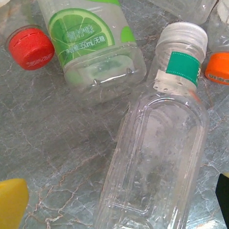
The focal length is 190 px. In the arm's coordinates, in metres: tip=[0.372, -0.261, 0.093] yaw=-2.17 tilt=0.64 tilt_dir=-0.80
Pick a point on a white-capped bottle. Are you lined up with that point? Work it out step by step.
White-capped bottle: at (160, 141)
Spot straight below the gripper: (109, 166)
Offset right in the image ≈ 0.028 m
Offset up in the image ≈ 0.021 m
Image right, in the arm's axes = (cos(yaw), sin(yaw)) = (cos(-2.17), sin(-2.17)) = (-0.564, -0.826)
Image up, in the arm's axes = (-sin(yaw), cos(yaw)) = (0.826, -0.564)
Move = offset right × image right + offset up × image up = 0.028 × (-0.564, -0.826) + 0.021 × (0.826, -0.564) = (0.002, -0.035) m
Target = tip + move = (0.372, -0.261) + (0.002, -0.035) = (0.374, -0.296) m
Length of the move = √(0.002² + (-0.035)²) = 0.035 m
Lined up (within 0.02 m)? 0.035 ≥ 0.02, so no
